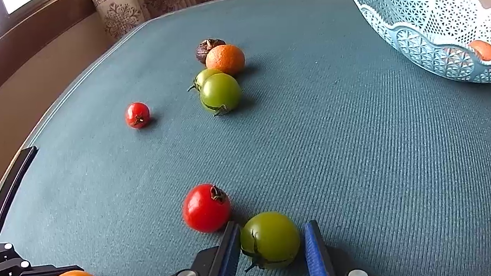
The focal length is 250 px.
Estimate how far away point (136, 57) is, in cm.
38.0
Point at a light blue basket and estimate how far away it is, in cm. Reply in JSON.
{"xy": [440, 28], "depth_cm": 24.0}
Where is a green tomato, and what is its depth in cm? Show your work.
Pixel: (271, 240)
Opposite edges: (266, 211), (274, 268)
Apparent span = sqrt((274 - 266)^2 + (268 - 211)^2) = 58 px
Physical span ≈ 2.8 cm
Distance = focal length * physical span / apparent span = 250 * 2.8 / 58 = 12.1 cm
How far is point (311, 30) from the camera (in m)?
0.29
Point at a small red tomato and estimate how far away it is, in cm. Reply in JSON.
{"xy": [137, 114], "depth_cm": 22.4}
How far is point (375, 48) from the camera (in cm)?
23.9
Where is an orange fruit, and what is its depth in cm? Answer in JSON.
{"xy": [225, 59], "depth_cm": 23.0}
